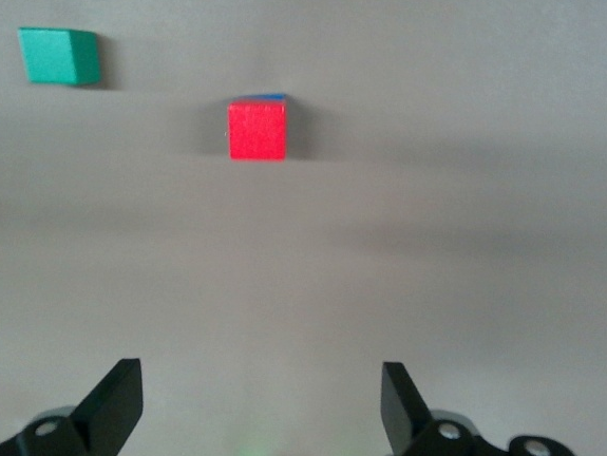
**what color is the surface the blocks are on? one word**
Gray

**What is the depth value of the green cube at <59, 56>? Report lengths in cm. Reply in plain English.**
37.5 cm from the camera.

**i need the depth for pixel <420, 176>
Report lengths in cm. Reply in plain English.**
The camera is 46.9 cm from pixel <420, 176>.

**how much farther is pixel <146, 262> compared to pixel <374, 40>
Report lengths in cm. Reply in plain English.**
Around 9.9 cm deeper.

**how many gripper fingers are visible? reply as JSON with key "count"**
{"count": 2}

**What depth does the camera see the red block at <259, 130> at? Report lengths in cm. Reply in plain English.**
Approximately 36.4 cm.

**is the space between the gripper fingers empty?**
Yes, it's empty

